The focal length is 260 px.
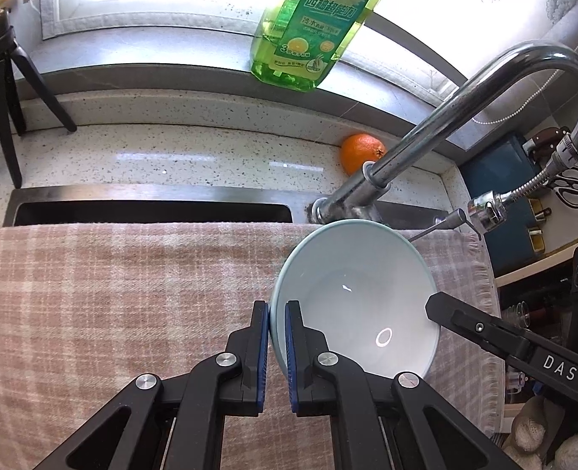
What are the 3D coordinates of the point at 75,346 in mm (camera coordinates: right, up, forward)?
(-169, -88, 142)

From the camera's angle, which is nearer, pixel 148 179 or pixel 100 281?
pixel 100 281

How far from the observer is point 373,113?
0.343 m

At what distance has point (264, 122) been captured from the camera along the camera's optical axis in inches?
12.76

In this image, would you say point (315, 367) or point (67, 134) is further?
point (67, 134)

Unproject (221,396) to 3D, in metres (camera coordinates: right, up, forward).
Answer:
(-0.019, -0.047, 0.064)

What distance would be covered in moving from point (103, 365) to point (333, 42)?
1.175 feet

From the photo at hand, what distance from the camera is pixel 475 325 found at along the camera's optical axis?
0.366 ft

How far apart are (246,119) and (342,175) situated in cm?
15.7

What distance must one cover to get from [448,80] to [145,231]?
63.4 centimetres

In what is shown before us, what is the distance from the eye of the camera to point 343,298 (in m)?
0.154

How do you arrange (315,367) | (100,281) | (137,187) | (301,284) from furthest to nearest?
(137,187) → (100,281) → (301,284) → (315,367)

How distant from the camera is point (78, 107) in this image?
21.1 centimetres

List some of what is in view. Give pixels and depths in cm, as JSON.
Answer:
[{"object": "pink checked cloth", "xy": [112, 299], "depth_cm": 17.0}, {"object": "green detergent bottle", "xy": [316, 23], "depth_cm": 18.6}, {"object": "sink", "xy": [151, 212], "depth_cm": 24.0}, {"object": "chrome faucet", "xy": [430, 138], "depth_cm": 17.2}, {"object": "orange", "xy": [360, 152], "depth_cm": 33.3}, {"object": "pale blue bowl", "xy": [360, 295], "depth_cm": 15.8}]

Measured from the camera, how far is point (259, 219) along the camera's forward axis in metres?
0.287

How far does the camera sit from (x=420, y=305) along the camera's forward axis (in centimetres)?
15.0

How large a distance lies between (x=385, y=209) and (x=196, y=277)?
0.945 ft

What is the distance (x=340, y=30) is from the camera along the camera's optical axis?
0.194 meters
